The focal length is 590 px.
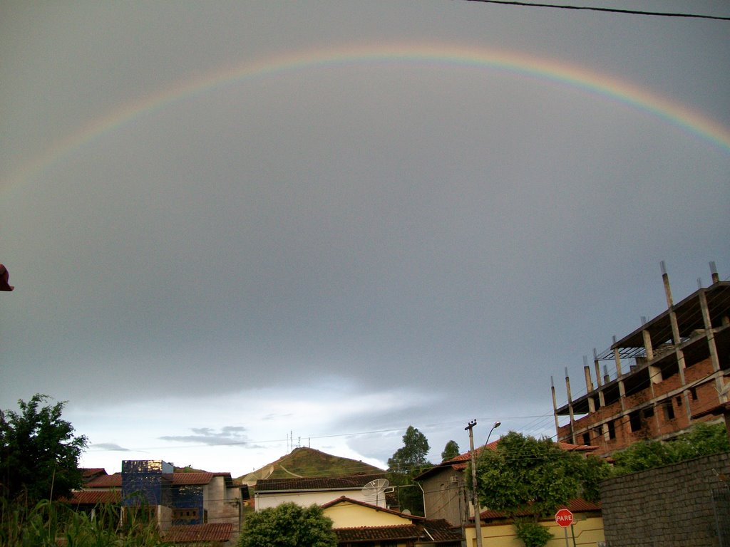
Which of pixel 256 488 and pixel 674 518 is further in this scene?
pixel 256 488

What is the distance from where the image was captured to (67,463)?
4419 centimetres

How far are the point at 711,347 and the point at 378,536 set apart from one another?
31688mm

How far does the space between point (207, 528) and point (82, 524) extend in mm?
41297

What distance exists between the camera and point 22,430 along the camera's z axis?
4325 centimetres

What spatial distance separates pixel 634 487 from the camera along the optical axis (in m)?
22.9

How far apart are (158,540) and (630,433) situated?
6332 cm

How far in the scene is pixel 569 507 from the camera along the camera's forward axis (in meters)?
41.6

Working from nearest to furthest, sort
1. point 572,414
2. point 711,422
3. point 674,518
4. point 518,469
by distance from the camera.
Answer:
point 674,518
point 518,469
point 711,422
point 572,414

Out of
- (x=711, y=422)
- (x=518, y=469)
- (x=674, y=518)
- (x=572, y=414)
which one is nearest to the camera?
(x=674, y=518)

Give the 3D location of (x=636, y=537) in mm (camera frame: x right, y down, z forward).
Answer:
(10533, 10257, 22750)

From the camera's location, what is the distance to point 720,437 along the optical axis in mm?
36094

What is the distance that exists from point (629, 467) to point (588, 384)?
3670 centimetres

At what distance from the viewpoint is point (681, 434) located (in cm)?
5244

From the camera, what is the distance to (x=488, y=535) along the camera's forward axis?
134 ft

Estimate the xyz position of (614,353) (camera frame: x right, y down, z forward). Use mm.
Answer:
(28123, 9027, 65938)

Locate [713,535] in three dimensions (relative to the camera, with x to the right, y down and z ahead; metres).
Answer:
(10.97, 8.26, 18.42)

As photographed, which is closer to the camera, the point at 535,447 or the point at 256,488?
the point at 535,447

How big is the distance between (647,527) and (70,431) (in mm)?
40789

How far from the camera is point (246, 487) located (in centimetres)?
6312

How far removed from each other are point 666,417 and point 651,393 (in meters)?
2.63

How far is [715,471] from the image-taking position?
706 inches
